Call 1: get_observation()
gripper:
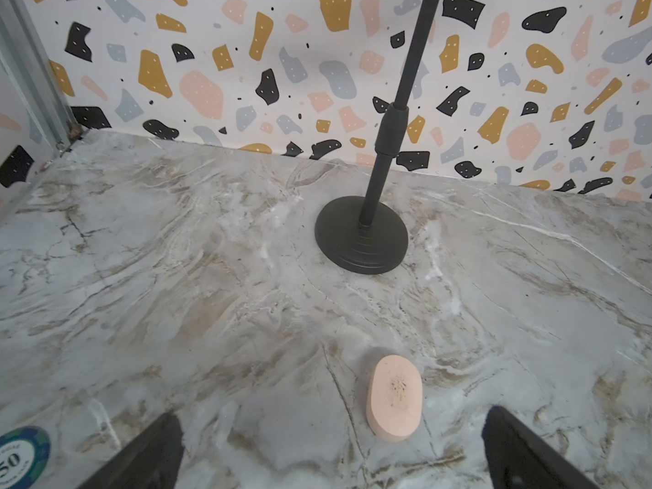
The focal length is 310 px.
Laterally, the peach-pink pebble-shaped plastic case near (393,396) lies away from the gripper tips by 5.1 cm to the right.
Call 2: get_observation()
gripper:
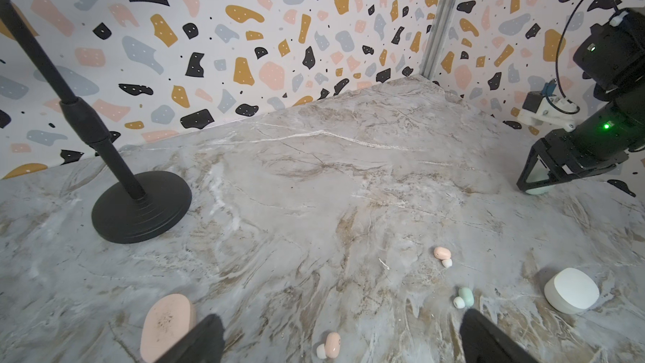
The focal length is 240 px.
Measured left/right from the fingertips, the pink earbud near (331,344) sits 0.7 cm to the left.
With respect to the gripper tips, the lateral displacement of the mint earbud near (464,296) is 15.0 cm to the right.
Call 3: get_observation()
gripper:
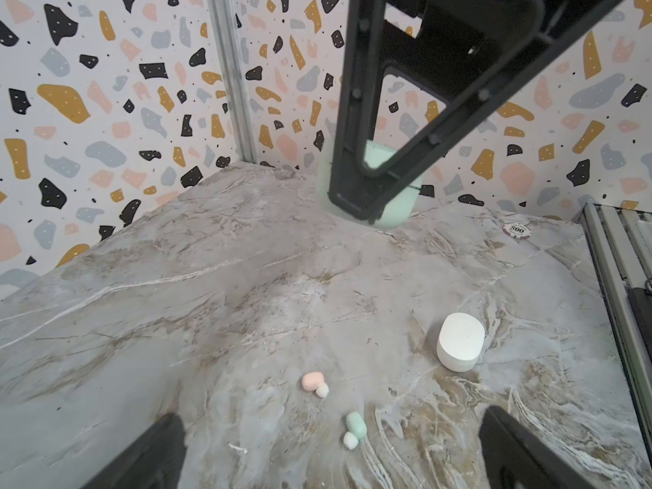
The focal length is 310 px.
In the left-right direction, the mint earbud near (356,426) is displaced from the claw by 2.4 cm to the right.
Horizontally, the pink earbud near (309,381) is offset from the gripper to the left.
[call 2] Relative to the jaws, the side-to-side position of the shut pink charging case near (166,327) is 16.4 cm to the left.
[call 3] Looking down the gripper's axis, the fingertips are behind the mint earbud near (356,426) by 11.0 cm.
